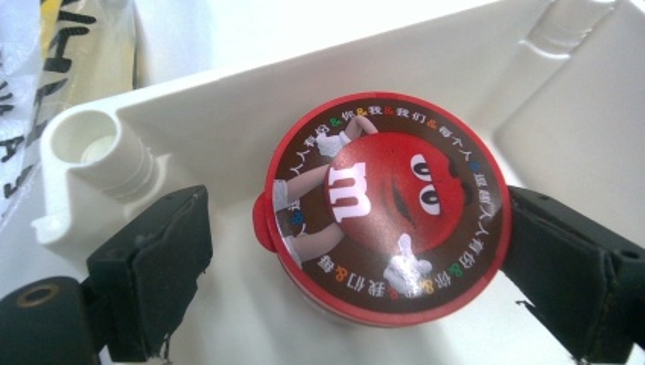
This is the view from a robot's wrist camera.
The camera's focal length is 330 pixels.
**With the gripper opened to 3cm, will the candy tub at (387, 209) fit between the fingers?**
nope

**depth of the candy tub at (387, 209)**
82mm

